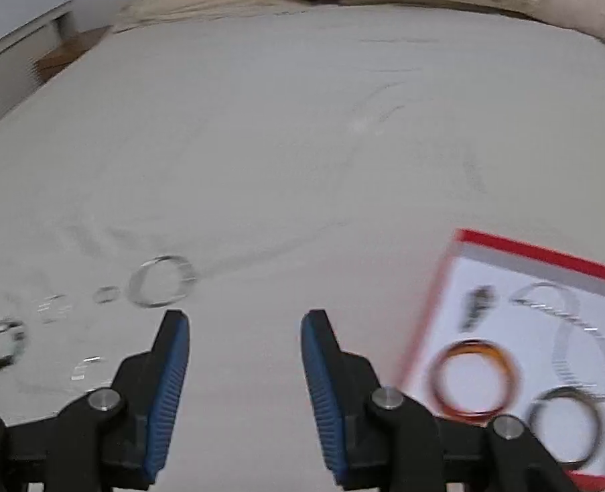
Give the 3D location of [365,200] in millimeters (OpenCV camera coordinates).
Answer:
(76, -53, 490)

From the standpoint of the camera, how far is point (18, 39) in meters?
1.354

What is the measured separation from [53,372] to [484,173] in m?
0.563

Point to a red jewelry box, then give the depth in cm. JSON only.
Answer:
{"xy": [540, 352], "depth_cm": 31.9}

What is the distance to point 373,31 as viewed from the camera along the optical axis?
0.911m

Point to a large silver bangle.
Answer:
[163,282]

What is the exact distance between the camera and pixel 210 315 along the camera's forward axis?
39.4 centimetres

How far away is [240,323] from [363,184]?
0.238 meters

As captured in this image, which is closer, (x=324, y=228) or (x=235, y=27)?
(x=324, y=228)

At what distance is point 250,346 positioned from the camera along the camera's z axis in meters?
0.367

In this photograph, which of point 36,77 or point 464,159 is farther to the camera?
point 36,77

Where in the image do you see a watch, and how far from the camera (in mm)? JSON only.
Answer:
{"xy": [480, 302], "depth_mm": 366}

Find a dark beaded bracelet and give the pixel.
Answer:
[4, 342]

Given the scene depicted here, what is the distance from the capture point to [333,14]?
1.055 m

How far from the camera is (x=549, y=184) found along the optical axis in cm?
47.7

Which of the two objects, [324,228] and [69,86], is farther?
[69,86]

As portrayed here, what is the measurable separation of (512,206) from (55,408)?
547 millimetres

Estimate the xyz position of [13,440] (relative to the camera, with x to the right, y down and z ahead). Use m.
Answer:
(-0.058, 0.043, 0.064)

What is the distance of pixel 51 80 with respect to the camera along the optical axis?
1.021 metres

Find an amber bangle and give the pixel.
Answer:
[473, 383]

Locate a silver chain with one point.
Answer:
(580, 332)

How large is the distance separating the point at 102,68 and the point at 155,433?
1.186 meters

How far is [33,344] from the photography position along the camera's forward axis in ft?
1.228
